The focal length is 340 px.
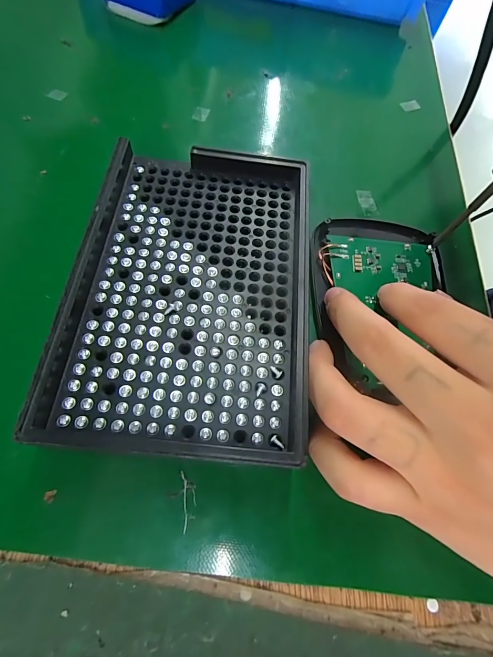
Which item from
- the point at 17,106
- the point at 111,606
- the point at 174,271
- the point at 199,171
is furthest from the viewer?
the point at 17,106

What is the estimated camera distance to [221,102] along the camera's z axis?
29.8cm

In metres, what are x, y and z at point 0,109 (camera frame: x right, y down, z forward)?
(-0.228, -0.204, 0.313)

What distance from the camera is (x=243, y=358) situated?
12.8 cm

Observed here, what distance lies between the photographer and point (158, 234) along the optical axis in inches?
5.87

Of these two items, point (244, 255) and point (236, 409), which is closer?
point (236, 409)

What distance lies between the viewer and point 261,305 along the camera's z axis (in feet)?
0.454

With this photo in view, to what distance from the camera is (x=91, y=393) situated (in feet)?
0.388

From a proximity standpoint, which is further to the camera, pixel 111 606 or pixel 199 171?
pixel 199 171

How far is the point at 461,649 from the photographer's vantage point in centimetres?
10.8

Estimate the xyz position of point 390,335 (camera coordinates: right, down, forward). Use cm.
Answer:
(4.8, 0.2, 11.3)

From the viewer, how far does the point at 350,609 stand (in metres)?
0.111

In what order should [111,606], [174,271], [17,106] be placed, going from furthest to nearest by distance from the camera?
[17,106], [174,271], [111,606]

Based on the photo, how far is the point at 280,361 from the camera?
5.08 inches

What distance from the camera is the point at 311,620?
10.9cm

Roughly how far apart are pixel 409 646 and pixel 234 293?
0.133 metres

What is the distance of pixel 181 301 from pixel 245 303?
26mm

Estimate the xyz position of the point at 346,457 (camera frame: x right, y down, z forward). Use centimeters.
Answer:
(3.2, 4.2, 10.9)

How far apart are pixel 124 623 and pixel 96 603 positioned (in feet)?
0.035

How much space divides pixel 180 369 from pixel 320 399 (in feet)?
0.169

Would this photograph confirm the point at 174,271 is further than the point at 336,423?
Yes

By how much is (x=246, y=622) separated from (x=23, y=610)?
68mm

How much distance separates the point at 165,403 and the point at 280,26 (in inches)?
12.55
